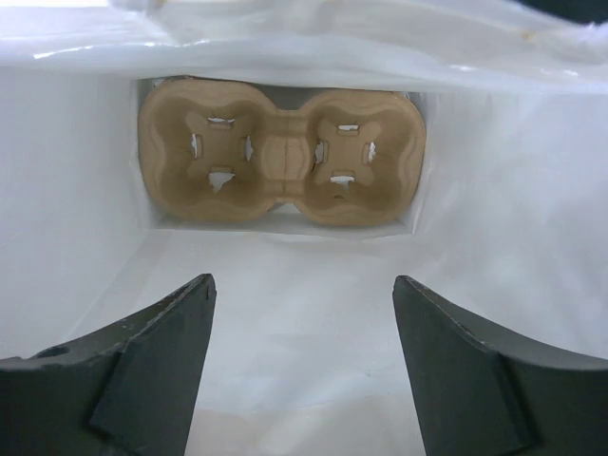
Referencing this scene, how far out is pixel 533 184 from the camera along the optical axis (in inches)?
6.42

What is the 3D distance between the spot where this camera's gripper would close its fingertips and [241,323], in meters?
0.073

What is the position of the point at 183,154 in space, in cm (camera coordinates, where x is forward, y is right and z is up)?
(30.4, -10.2, 6.4)

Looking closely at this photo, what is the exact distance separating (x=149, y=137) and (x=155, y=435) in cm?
22.7

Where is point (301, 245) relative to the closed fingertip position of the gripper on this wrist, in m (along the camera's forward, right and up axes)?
(0.134, -0.003, 0.009)

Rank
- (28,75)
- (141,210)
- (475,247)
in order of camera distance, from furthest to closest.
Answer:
(141,210), (475,247), (28,75)

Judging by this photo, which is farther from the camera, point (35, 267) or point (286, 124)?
point (286, 124)

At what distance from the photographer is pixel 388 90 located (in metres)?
0.266

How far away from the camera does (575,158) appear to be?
13.6 centimetres

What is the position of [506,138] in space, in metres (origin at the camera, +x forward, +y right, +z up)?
(0.181, 0.098, 0.046)

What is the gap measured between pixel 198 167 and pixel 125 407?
0.269 metres

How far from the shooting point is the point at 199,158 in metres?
0.319

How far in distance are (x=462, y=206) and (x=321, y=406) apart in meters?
0.149

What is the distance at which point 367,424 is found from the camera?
0.477 ft

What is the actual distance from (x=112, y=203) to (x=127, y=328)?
0.550ft

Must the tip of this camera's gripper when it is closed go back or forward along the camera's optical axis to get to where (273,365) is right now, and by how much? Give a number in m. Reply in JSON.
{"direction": "forward", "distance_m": 0.028}

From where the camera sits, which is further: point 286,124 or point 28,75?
point 286,124

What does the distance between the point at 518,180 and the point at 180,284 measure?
0.197 metres

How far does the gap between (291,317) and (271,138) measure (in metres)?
0.138

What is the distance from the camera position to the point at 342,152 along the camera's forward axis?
0.329 metres

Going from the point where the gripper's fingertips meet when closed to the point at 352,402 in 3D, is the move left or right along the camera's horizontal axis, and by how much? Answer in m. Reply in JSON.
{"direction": "right", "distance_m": 0.021}

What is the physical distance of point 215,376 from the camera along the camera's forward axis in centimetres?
17.3

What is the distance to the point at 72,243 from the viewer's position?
0.189m

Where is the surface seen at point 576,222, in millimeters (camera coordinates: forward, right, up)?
(138, 100, 3)

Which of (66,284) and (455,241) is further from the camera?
(455,241)

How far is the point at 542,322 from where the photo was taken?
15.1 cm

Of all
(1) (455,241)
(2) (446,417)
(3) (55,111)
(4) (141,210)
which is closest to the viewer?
(2) (446,417)
